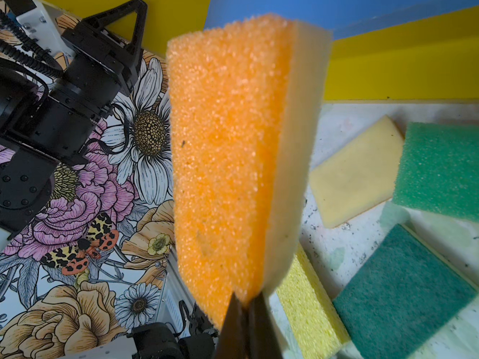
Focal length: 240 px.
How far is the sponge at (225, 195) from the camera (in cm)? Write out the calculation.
Physical size ≈ 10.7 cm
Edges: (207, 314), (254, 17)
Size in pixels = √((254 - 207)² + (314 - 17)²) = 301 px
Distance = focal length · physical size / size in pixels = 240 · 10.7 / 301 = 8.5 cm
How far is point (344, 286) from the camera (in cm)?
27.6
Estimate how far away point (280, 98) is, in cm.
6.5
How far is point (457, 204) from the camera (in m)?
0.183
